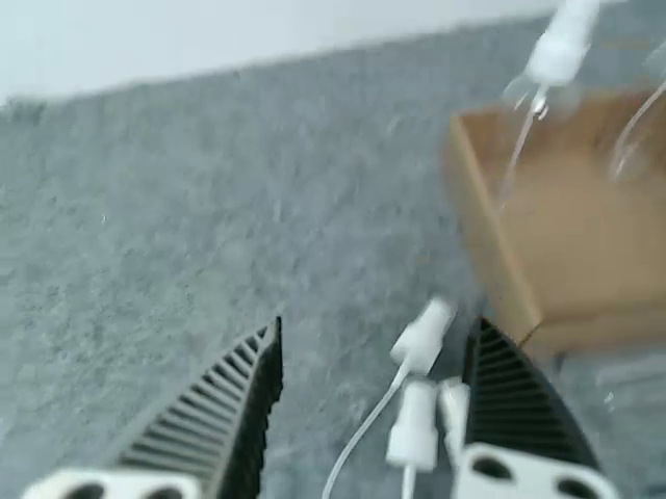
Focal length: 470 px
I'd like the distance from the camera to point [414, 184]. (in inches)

12.0

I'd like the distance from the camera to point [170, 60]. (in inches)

15.9

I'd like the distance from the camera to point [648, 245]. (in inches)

10.7

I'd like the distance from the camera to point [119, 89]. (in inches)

15.2

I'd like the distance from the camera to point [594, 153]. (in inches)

12.4

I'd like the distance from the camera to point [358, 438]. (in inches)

9.2

